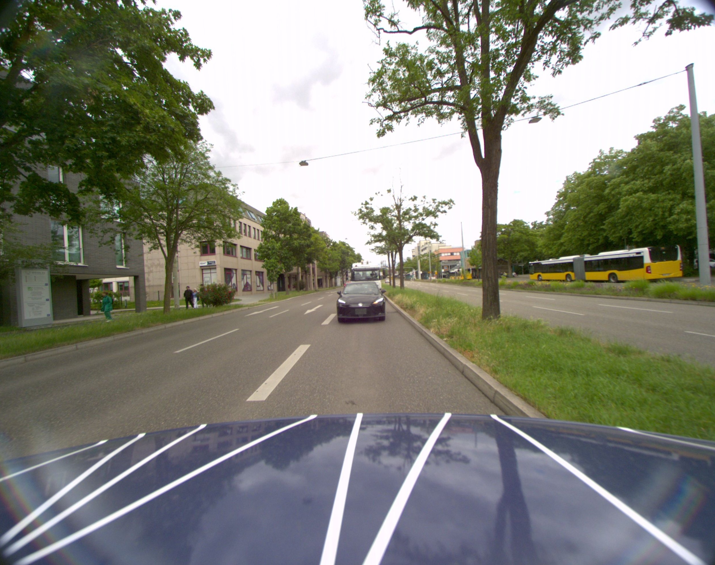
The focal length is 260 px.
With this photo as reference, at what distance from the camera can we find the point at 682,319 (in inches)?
354

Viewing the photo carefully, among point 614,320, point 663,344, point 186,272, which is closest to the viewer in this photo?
point 663,344

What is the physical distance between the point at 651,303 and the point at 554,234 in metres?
31.0

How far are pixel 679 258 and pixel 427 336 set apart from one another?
28.5 metres

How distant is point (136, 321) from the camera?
33.8ft

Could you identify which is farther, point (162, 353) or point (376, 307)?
point (376, 307)

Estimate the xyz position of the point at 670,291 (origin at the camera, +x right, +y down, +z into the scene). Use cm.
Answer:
(1501, 44, 1237)

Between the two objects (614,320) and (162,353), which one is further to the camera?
(614,320)

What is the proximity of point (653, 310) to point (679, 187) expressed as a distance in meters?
20.4

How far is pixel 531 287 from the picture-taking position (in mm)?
24453

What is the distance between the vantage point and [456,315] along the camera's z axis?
29.9 feet

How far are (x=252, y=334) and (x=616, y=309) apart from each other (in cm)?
1578

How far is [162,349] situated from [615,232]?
3738 cm

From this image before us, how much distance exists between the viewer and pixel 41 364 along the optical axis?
608 centimetres

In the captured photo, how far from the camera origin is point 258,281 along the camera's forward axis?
1579 inches

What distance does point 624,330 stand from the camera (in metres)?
7.54

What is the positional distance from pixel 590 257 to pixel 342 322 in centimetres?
3440

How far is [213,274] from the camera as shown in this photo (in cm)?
3150

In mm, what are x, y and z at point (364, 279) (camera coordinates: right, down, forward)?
(539, -268, 20331)

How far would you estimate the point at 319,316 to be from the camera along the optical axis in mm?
12905

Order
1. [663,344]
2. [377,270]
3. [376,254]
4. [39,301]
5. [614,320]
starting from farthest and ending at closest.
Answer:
[376,254]
[377,270]
[39,301]
[614,320]
[663,344]

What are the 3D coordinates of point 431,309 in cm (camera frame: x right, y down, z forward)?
(326, 119, 1147)

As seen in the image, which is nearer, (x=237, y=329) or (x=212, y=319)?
(x=237, y=329)
